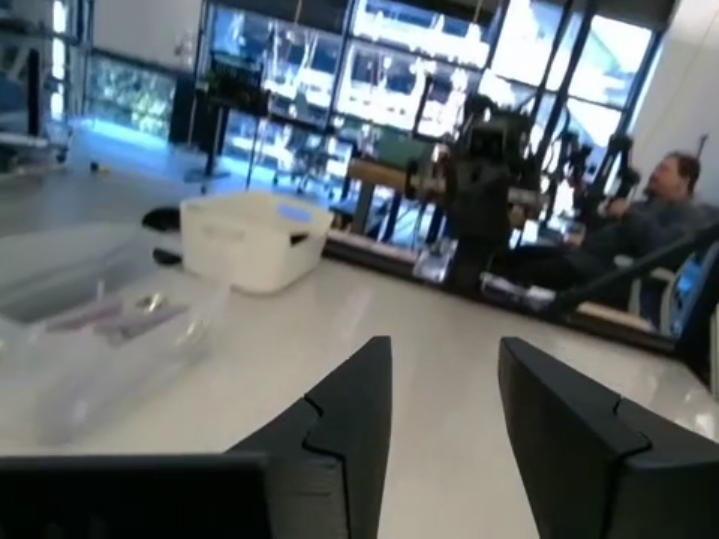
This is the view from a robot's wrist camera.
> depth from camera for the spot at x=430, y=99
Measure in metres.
3.42 meters, roughly.
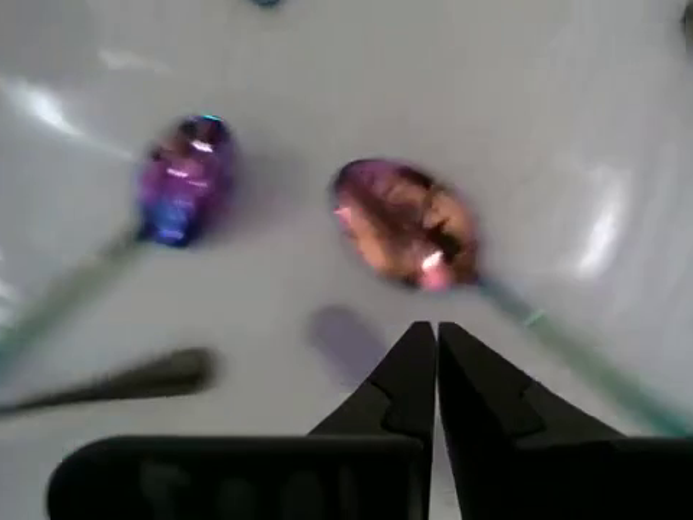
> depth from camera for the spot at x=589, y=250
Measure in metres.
0.17 meters, roughly.
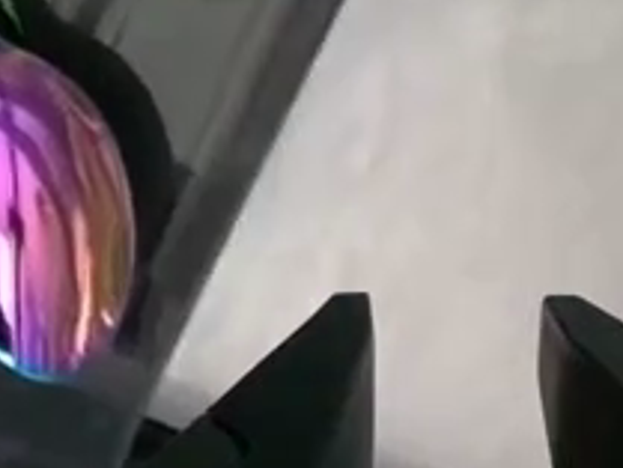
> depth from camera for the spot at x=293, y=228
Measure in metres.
0.20 meters, roughly.
